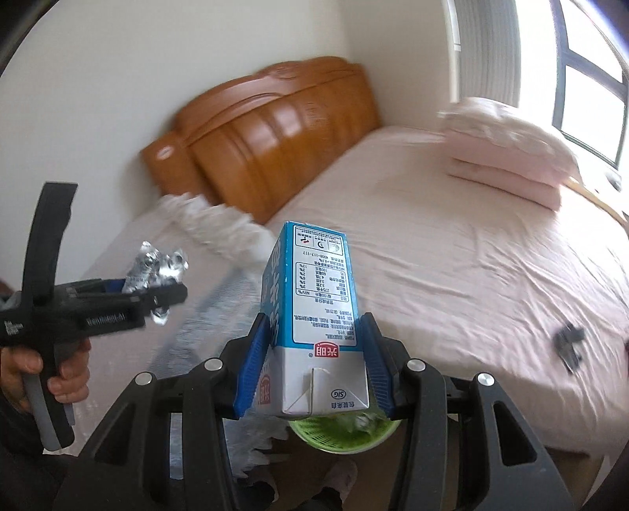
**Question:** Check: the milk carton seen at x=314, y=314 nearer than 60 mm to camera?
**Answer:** nope

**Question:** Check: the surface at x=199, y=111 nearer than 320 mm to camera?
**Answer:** nope

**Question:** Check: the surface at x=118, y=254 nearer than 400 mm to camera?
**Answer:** nope

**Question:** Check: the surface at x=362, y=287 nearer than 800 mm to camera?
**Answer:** yep

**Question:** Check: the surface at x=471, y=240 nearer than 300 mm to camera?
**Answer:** nope

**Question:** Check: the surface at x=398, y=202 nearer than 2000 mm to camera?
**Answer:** yep

